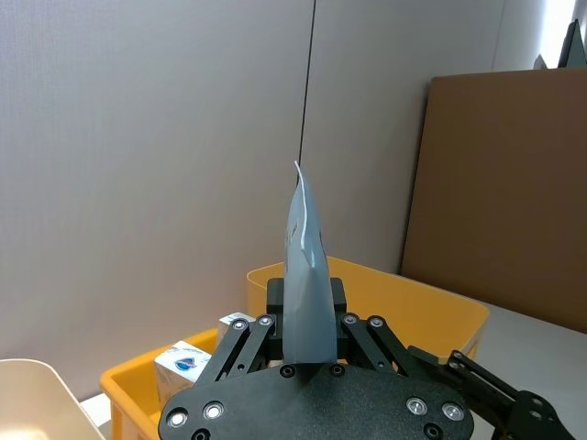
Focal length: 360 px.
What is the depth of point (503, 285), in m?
0.816
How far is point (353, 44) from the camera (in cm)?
64.1
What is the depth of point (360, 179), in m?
0.754
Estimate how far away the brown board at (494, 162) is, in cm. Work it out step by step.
True size ≈ 51.8 cm
Edges: (494, 73), (494, 303)
Apparent size = 303 - 73 = 230 px
Distance from the camera = focal length × true size / apparent size = 360 × 51.8 / 230 = 81.1 cm
